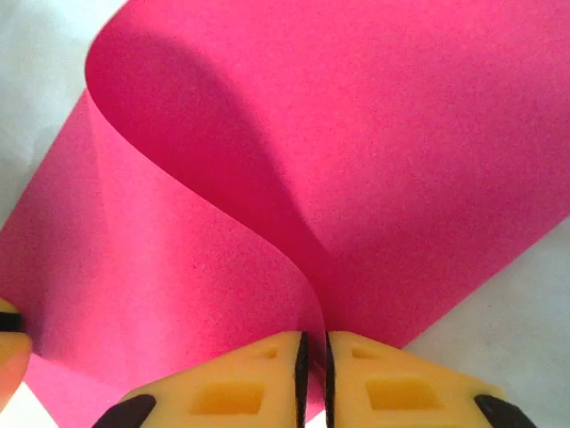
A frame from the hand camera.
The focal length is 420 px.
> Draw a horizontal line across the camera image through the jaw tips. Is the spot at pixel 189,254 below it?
No.
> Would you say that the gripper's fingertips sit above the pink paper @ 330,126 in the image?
No.
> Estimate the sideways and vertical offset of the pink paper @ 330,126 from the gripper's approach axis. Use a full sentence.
The alignment correction needed for the pink paper @ 330,126 in the gripper's frame is 0.3 centimeters to the right and 4.7 centimeters up.
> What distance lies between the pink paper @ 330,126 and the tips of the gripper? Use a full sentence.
The pink paper @ 330,126 is located 4.9 centimeters from the end effector's fingertips.
